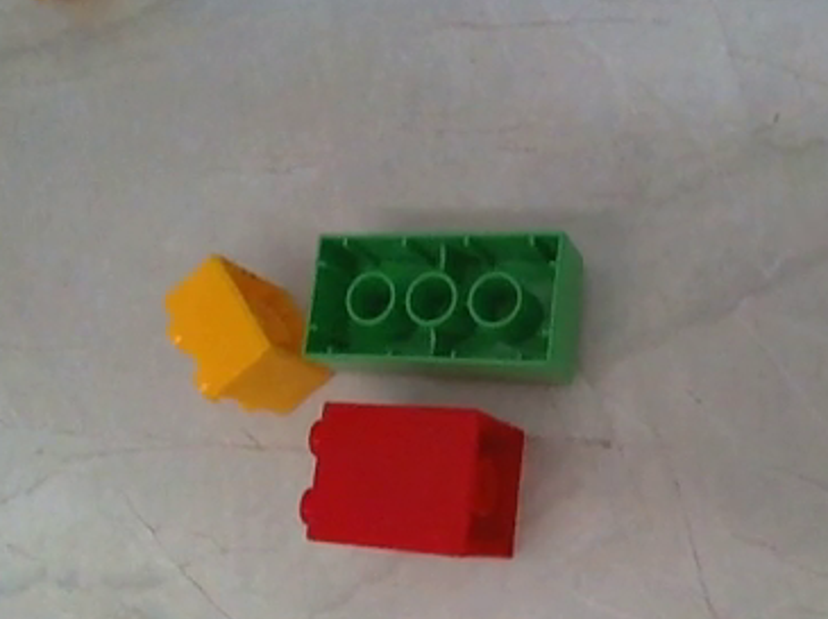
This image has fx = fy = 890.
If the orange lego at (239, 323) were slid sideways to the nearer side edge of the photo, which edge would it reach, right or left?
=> left
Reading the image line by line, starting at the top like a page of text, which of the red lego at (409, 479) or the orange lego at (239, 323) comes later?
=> the red lego
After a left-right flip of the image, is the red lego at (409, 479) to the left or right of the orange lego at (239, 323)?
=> left
